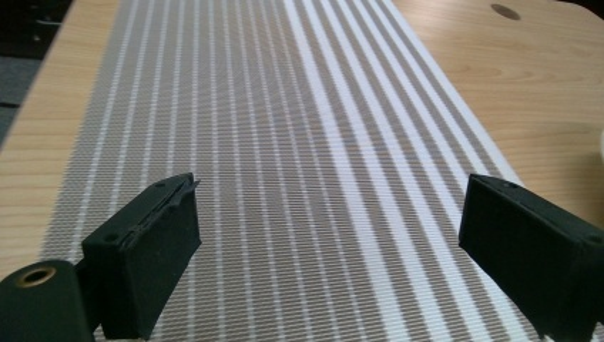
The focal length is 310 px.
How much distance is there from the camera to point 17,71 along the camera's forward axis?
41.65 inches

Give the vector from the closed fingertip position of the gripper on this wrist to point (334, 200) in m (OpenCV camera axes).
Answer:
(0.010, 0.010, 0.074)

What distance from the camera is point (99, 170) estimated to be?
16.5cm

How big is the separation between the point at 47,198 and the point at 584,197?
1.182 feet

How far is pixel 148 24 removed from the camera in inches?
9.96

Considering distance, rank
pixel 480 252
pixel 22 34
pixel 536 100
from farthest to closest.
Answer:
pixel 22 34 > pixel 536 100 > pixel 480 252

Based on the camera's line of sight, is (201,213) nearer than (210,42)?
Yes

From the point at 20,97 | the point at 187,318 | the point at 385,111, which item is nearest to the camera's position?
the point at 187,318

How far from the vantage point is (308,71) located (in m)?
0.261

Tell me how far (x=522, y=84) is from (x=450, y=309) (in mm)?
294

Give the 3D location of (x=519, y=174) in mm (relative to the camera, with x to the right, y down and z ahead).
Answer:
(171, 3, 242)

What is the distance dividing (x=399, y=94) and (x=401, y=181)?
0.098 metres

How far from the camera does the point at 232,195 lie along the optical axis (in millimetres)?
174

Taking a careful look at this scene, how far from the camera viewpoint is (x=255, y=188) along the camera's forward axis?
180mm

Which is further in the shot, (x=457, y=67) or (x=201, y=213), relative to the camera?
(x=457, y=67)

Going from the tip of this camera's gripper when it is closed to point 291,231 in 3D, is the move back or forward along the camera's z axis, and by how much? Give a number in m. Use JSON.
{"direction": "forward", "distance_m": 0.055}

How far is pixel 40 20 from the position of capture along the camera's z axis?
1.203 metres

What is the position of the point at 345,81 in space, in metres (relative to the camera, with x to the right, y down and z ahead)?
(0.037, -0.076, 0.265)

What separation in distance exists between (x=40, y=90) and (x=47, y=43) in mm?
1314

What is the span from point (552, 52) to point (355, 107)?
1.180 ft

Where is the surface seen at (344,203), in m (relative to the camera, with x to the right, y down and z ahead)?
(0.025, 0.019, 0.187)

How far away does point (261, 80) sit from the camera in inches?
9.47

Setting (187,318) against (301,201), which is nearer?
(187,318)

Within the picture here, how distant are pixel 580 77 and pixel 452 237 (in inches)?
14.13

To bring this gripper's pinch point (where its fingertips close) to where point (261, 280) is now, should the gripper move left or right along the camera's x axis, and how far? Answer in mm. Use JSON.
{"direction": "left", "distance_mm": 29}

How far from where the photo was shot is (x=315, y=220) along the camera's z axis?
0.577 feet

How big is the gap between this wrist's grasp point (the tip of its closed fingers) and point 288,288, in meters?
0.063
